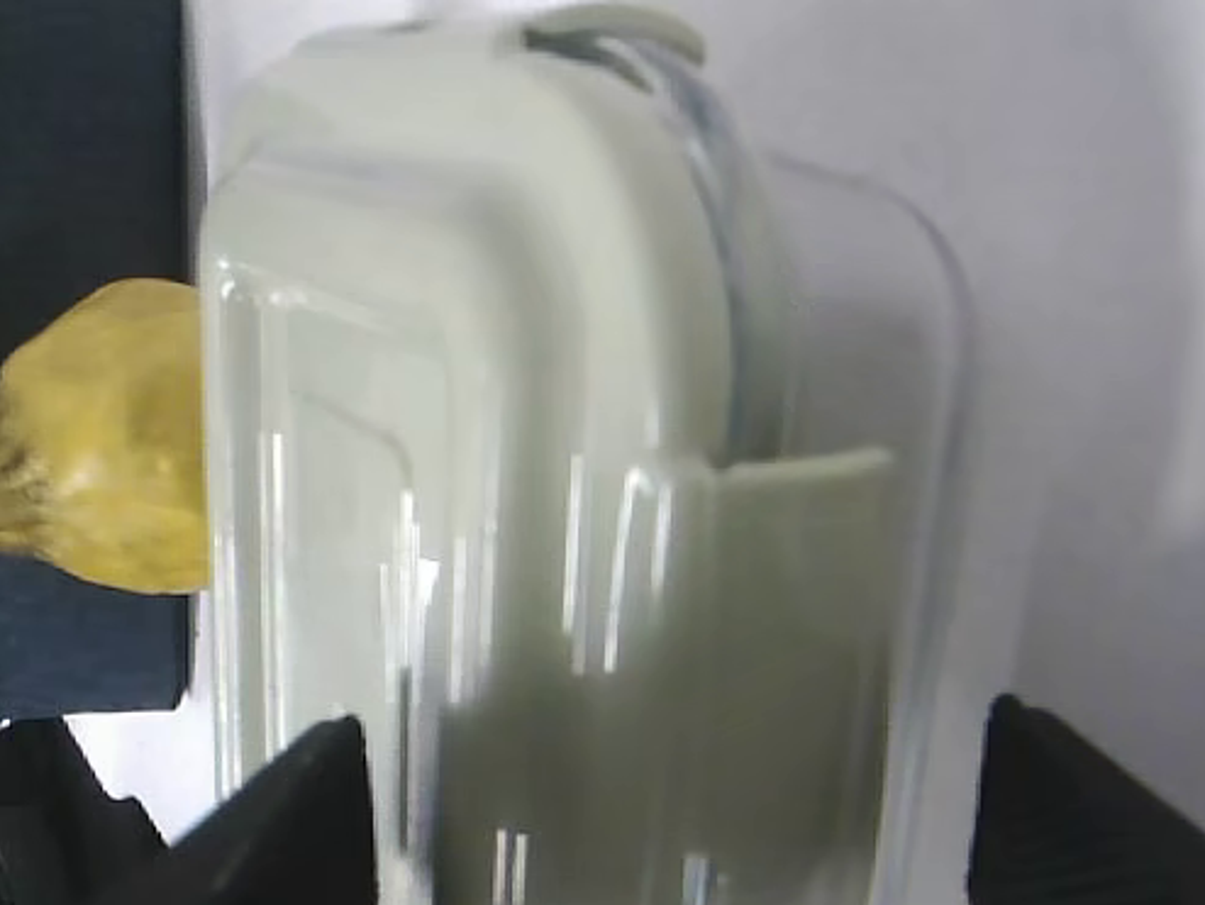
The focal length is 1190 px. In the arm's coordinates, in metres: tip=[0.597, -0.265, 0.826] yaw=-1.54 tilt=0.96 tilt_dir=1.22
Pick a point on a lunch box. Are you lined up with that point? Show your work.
Lunch box: pixel (554, 489)
Where the gripper would land if lowered straight down: (672, 791)
Offset right in the picture ≈ 0.013 m (as if seen from straight overhead; perspective puts the point's pixel left of the landing spot)
Offset up in the picture ≈ 0.033 m
Picture right, in the arm's axes = (cos(yaw), sin(yaw)) = (cos(-1.54), sin(-1.54)) = (0.031, -1.000)
Picture up, in the arm's axes = (-sin(yaw), cos(yaw)) = (1.000, 0.031)
Move = offset right * picture right + offset up * picture up = 0.013 * (0.031, -1.000) + 0.033 * (1.000, 0.031) = (0.033, -0.012) m
New position = tip + move = (0.597, -0.265) + (0.033, -0.012) = (0.630, -0.277) m
Length of the move = sqrt(0.033^2 + (-0.012)^2) = 0.035 m
Lined up (within 0.02 m)? 0.035 >= 0.02, so no
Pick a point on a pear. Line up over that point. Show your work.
Pear: pixel (91, 450)
Where the gripper would land if lowered straight down: (672, 791)
Offset right in the picture ≈ -0.182 m
Offset up in the picture ≈ 0.030 m
Picture right, in the arm's axes = (cos(yaw), sin(yaw)) = (cos(-1.54), sin(-1.54)) = (0.031, -1.000)
Picture up, in the arm's axes = (-sin(yaw), cos(yaw)) = (1.000, 0.031)
Move = offset right * picture right + offset up * picture up = -0.182 * (0.031, -1.000) + 0.030 * (1.000, 0.031) = (0.024, 0.183) m
New position = tip + move = (0.597, -0.265) + (0.024, 0.183) = (0.621, -0.082) m
Length of the move = sqrt(0.024^2 + 0.183^2) = 0.185 m
Lined up before moving (within 0.02 m)? 0.185 >= 0.02, so no
